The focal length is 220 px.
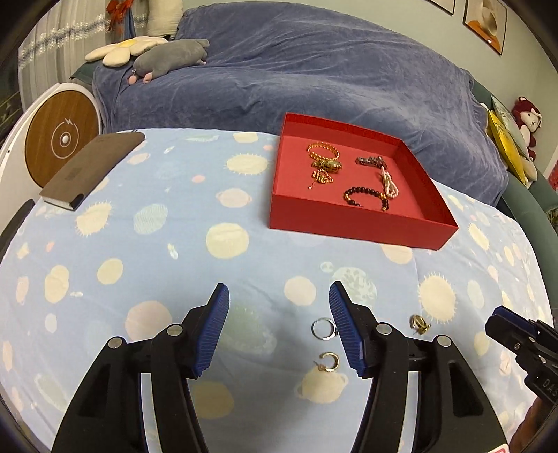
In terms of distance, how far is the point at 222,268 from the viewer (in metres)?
0.198

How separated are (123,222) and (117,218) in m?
0.016

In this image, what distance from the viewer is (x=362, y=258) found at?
0.225m

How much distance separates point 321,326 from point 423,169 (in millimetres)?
299

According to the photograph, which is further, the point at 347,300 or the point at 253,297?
the point at 253,297

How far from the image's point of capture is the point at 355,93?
72.2 centimetres

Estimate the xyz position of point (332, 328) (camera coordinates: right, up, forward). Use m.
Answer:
(0.046, -0.083, 0.174)

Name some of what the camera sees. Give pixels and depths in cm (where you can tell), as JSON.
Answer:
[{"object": "brown notebook", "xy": [90, 170]}, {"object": "small gold hoop", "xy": [329, 361]}, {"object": "silver watch", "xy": [370, 160], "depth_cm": 34.4}, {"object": "silver ring", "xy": [322, 328]}, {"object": "gold bangle", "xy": [322, 151]}, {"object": "red tray", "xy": [359, 226], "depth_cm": 22.2}]

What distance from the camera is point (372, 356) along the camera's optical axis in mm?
66

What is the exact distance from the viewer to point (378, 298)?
0.644 feet

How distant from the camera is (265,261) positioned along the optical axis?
0.686ft

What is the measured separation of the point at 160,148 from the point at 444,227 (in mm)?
448

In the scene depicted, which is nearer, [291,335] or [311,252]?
[291,335]

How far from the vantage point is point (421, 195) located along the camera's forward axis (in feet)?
0.966

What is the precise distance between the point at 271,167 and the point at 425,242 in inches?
9.52

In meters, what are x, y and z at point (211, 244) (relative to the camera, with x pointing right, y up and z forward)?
(-0.071, -0.010, 0.213)

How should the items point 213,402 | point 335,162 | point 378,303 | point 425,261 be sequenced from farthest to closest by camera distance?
point 335,162
point 425,261
point 378,303
point 213,402

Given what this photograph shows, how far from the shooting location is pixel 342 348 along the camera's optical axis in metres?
0.162
